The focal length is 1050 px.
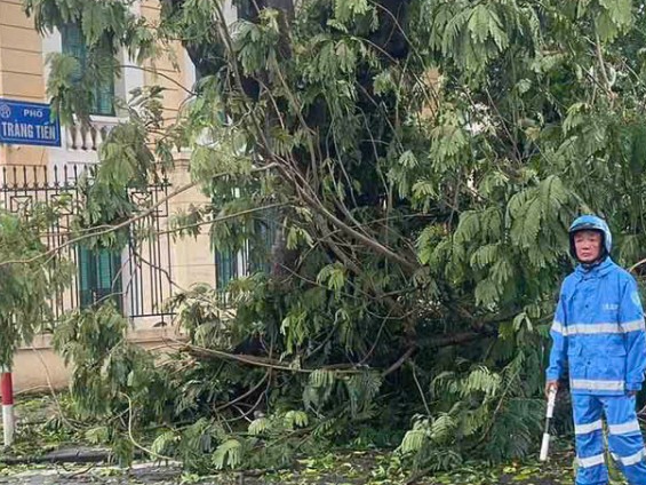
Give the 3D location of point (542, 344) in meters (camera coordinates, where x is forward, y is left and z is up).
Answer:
(6.94, -1.47, -0.69)

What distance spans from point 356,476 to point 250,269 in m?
2.18

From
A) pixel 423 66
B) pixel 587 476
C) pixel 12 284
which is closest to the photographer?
pixel 587 476

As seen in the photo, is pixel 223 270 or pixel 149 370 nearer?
pixel 149 370

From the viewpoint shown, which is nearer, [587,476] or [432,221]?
[587,476]

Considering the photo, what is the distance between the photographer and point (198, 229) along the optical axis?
782 cm

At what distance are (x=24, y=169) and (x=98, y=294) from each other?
12.3 ft

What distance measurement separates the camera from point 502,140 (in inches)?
295

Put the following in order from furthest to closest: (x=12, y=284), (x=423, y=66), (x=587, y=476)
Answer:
1. (x=423, y=66)
2. (x=12, y=284)
3. (x=587, y=476)

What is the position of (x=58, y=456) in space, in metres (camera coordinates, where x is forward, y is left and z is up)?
(8.44, 2.06, -1.68)

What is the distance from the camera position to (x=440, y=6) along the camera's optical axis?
6.83 meters

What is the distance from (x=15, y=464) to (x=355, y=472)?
9.42ft

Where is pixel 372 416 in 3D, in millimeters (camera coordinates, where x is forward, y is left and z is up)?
(7930, -376, -1316)

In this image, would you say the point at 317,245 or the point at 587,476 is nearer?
the point at 587,476

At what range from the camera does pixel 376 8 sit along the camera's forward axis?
8164 mm

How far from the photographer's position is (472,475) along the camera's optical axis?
6.76 meters

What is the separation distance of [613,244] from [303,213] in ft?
7.47

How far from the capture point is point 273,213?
8.01 m

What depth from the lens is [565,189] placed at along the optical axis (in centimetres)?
612

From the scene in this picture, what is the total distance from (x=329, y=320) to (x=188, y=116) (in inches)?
73.8

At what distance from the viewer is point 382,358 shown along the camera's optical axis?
810 centimetres

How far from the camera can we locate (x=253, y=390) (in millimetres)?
8237

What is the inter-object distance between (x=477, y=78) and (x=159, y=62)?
30.2 ft
